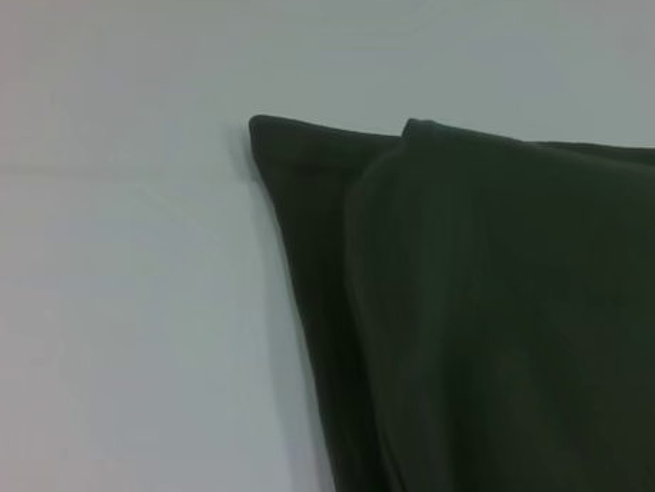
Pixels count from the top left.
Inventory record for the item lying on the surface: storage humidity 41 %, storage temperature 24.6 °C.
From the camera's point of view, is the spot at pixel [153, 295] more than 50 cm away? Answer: No
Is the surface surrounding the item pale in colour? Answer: Yes, it is pale.
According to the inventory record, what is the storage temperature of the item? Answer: The recorded storage temperature is 24.6 °C.
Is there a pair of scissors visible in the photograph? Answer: No, there are no scissors.
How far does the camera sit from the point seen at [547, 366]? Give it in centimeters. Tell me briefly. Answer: Somewhere near 27.1 cm.
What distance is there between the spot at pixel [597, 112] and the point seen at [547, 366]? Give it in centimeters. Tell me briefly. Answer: 15.6 cm or so.
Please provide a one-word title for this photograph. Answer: Fabric
